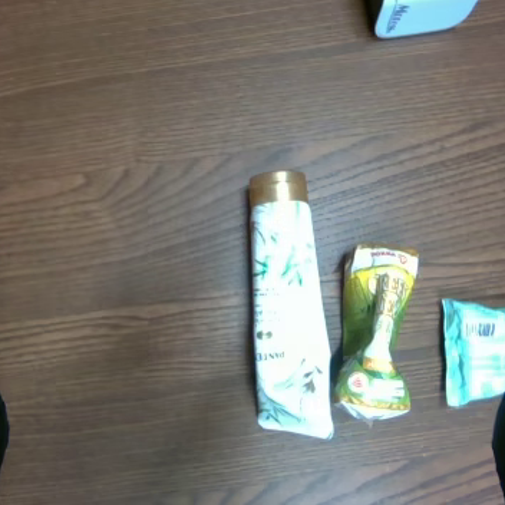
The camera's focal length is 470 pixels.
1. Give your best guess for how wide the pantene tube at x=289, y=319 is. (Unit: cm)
It measures about 5.5 centimeters.
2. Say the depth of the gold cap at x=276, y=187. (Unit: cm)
Close to 37.6 centimeters.
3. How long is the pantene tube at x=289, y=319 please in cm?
Probably 20.4 centimeters.
